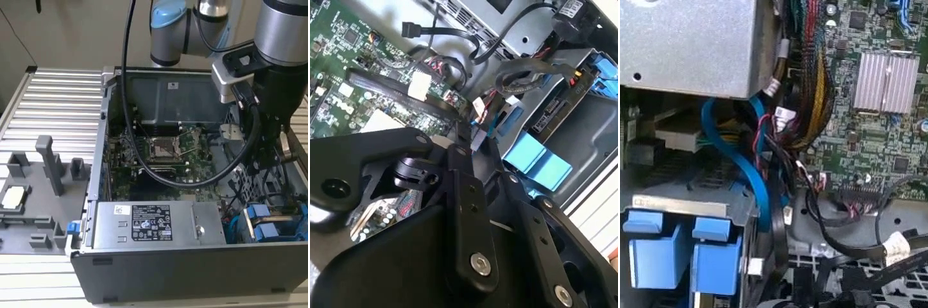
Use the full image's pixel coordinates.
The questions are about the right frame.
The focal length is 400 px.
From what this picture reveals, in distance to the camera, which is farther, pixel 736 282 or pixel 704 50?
pixel 736 282

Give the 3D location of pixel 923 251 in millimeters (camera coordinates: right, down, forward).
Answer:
(75, 49, 194)

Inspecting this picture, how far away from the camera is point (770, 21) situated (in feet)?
0.699

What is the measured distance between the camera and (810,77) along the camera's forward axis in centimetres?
22.6

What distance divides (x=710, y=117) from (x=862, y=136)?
0.126 m

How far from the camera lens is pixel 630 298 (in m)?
0.244

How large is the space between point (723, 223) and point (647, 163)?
49 millimetres

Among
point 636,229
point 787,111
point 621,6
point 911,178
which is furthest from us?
point 911,178

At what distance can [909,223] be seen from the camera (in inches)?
13.20

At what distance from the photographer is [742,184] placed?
22.6 centimetres

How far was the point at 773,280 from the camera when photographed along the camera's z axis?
0.257 m

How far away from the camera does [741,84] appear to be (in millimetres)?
162

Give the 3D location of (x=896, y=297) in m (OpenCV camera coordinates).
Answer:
(0.091, 0.106, 0.286)

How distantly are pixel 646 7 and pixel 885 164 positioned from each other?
218mm

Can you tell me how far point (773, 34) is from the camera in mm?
239

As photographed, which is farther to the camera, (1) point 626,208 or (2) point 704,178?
(2) point 704,178

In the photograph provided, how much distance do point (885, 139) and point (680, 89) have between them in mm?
192
